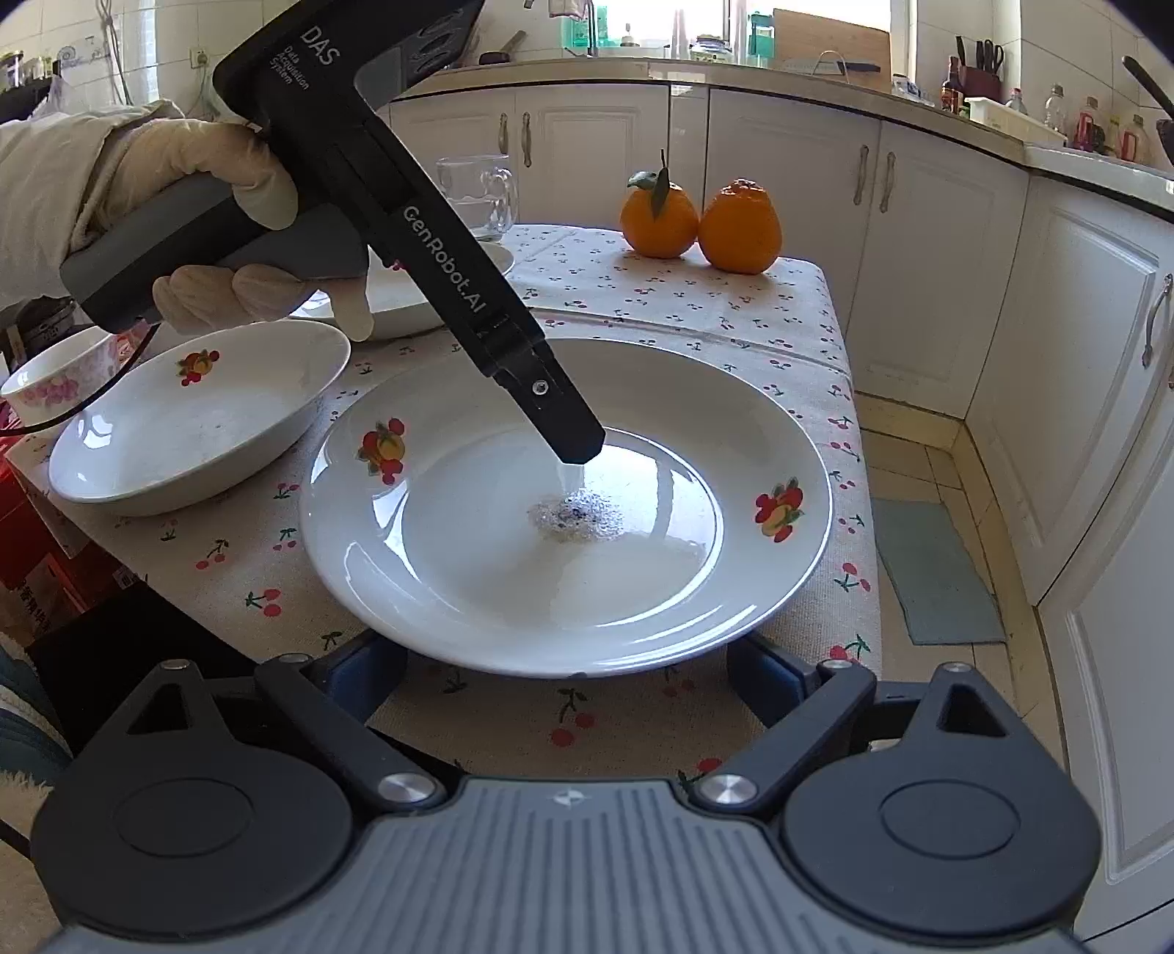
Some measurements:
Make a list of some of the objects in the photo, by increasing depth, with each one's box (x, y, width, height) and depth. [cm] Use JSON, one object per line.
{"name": "orange fruit", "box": [698, 179, 85, 95], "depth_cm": 43.1}
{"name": "orange fruit", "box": [620, 153, 79, 106], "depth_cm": 45.3}
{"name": "clear glass cup", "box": [436, 154, 83, 87], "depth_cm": 49.7}
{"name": "white kitchen cabinet", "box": [847, 123, 182, 295], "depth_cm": 85.4}
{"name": "white kitchen cabinet", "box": [705, 90, 175, 239], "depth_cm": 91.2}
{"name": "white kitchen cabinet", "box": [512, 84, 157, 144], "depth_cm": 107.5}
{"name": "white kitchen cabinet", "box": [390, 89, 129, 92], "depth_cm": 112.9}

